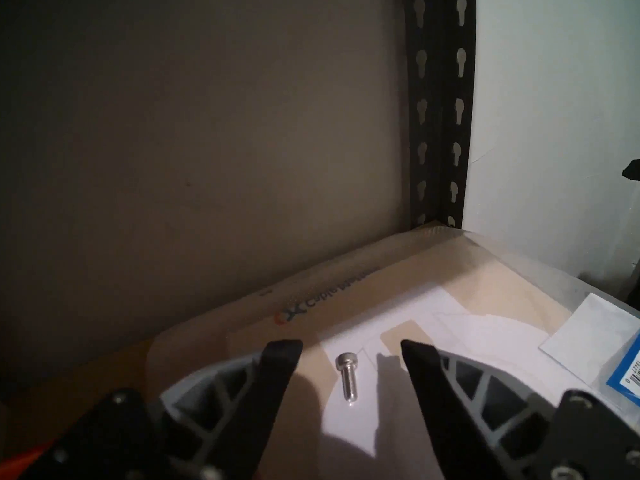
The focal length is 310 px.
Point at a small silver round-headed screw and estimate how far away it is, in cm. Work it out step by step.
Pixel: (348, 376)
Edges: (346, 352), (346, 401)
Size in pixels = 401 − 352 = 49 px
True size ≈ 2.5 cm
Distance from the camera = focal length × true size / size in pixels = 310 × 2.5 / 49 = 15.8 cm
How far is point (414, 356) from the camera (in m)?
0.108
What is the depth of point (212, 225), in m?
0.237
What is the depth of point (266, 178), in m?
0.238
